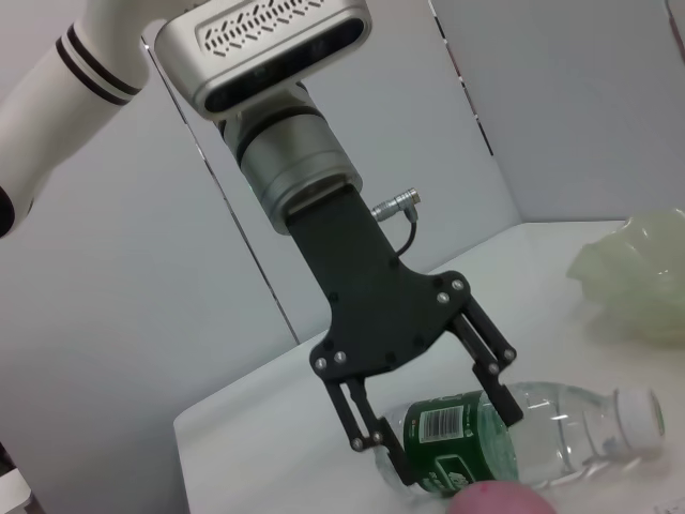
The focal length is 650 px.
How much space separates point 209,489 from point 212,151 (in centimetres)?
46.1

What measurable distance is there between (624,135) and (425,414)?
18.69 inches

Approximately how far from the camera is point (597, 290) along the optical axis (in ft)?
1.850

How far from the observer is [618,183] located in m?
0.791

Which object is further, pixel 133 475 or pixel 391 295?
pixel 133 475

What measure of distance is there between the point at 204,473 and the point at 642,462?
43.9cm

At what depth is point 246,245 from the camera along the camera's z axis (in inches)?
36.15

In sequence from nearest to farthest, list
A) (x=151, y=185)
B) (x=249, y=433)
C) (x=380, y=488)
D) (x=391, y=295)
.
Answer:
(x=391, y=295), (x=380, y=488), (x=249, y=433), (x=151, y=185)

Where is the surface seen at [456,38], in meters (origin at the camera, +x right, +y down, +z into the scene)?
(0.155, -0.321, 0.949)

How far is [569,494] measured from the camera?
37.4 cm

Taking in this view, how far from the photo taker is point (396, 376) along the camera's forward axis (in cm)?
67.9

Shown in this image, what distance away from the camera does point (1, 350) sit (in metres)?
0.828

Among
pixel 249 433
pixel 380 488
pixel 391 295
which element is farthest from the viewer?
pixel 249 433

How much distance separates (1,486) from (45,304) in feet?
4.072

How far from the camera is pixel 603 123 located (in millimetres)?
763

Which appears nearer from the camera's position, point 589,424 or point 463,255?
point 589,424

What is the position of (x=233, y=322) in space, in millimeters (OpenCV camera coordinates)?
(-164, 92, 919)

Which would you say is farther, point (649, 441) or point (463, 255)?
point (463, 255)

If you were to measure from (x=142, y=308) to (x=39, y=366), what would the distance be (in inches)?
5.70

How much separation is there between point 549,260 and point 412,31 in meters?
0.403

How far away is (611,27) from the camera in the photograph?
0.681 metres

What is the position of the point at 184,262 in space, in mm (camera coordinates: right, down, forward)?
(-227, 6, 893)

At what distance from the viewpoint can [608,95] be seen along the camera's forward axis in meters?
0.734
